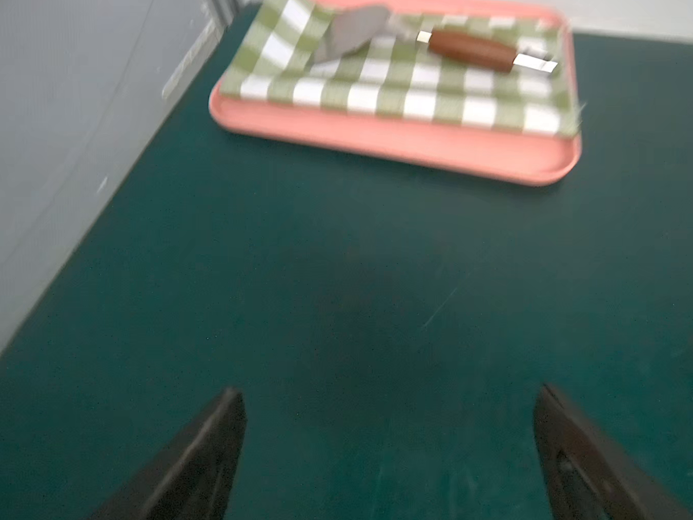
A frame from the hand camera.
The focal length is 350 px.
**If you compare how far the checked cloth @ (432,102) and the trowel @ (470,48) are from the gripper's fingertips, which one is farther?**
the trowel

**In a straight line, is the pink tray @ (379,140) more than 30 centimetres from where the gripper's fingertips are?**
no

